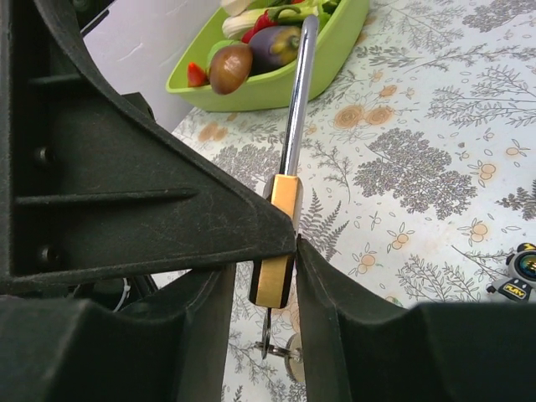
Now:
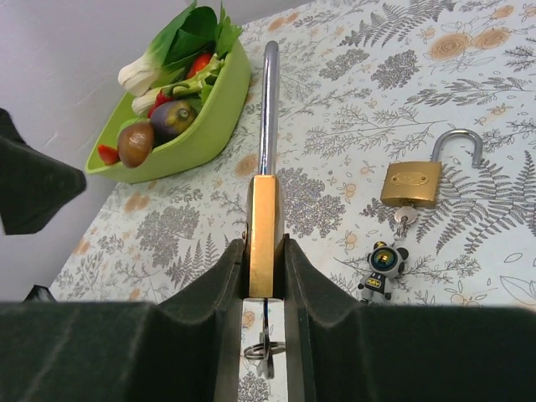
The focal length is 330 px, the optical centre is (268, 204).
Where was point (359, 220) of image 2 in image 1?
[495, 210]
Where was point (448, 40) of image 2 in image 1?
out of view
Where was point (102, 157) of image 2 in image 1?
[190, 77]
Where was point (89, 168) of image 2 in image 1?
[170, 87]
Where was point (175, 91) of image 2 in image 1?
[281, 15]
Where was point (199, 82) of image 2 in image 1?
[315, 8]
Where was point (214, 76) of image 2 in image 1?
[333, 4]
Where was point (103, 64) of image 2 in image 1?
out of view
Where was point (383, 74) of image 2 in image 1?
out of view
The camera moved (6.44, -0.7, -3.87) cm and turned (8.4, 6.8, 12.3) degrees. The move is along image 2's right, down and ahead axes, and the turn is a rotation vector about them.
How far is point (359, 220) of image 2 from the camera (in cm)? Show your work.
Same point in image 1: (495, 210)
Lens distortion: small
With the camera's turn undone = (495, 210) rotated by (-8.4, -6.8, -12.3) degrees = (444, 215)
Parallax in x = 444 - 359 = 85 px
Pixels from centre = 444 - 268 = 176 px
Depth = (focal length × move right - pixels from centre × move ahead) / parallax = (330 × 6.44 - 176 × (-3.87)) / 85 = (2125.2 - (-681.12)) / 85 = 2806.32 / 85 = 33.0 cm
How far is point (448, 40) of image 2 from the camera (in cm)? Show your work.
Same point in image 1: out of view, so can't triangulate
Depth ≈ 37.3 cm
